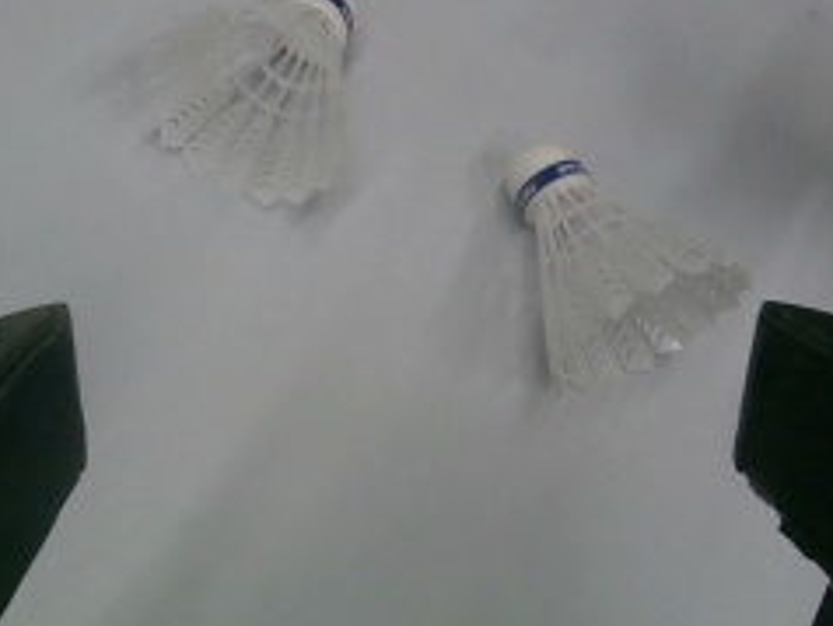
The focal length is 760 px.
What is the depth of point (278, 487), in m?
0.215
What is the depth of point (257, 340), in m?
0.229
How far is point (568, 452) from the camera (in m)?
0.242
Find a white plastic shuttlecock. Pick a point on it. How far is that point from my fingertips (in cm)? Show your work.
Where the fingertips would meet: pixel (398, 341), depth: about 11.4 cm
White plastic shuttlecock: pixel (638, 285), depth: about 20.8 cm
Ahead = object depth - fingertip depth = 20.8 - 11.4 = 9.4 cm
Right of the fingertips: about 7.4 cm
Down from the fingertips: about -0.9 cm
Total distance = sqrt(ahead^2 + right^2 + down^2) = sqrt(9.4^2 + 7.4^2 + (-0.9)^2) = 12.0 cm
